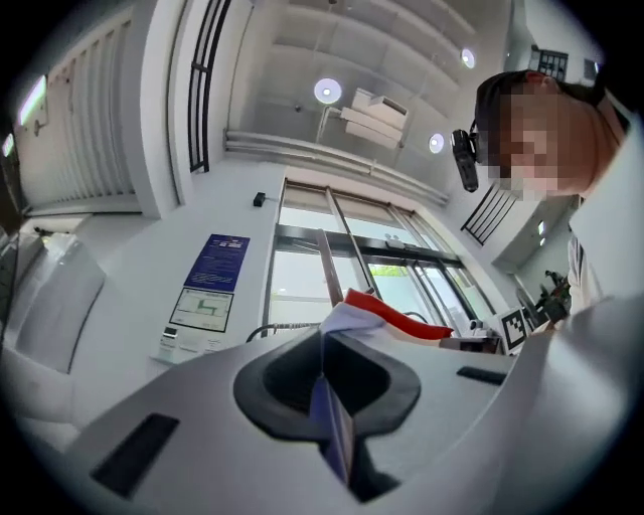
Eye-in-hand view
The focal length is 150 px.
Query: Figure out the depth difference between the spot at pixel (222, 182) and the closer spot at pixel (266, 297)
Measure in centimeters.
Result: 59 cm.
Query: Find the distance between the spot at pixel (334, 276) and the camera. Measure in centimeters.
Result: 39 cm.
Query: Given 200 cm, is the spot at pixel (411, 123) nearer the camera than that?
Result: Nope.
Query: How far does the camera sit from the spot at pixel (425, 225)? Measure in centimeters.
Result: 335 cm.
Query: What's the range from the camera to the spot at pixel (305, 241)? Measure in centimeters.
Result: 162 cm.
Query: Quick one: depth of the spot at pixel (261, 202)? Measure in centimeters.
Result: 139 cm.
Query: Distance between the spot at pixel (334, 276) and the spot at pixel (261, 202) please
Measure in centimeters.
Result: 129 cm.
